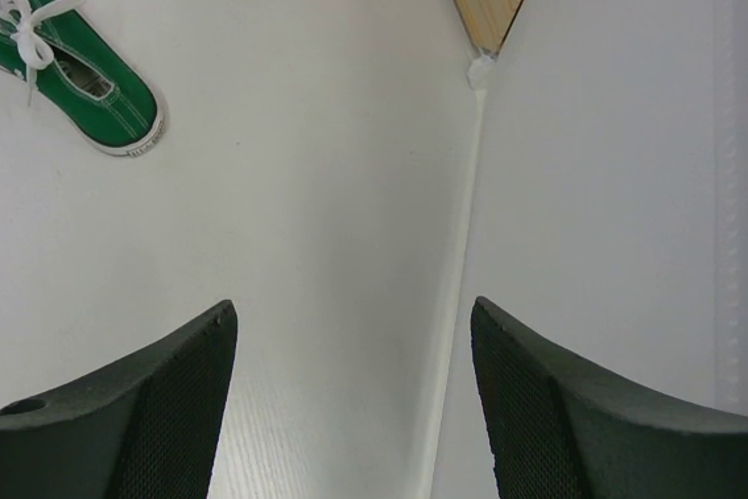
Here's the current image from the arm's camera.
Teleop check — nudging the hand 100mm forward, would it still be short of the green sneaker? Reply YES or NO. YES
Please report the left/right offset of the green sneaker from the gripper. 235mm left, approximately.
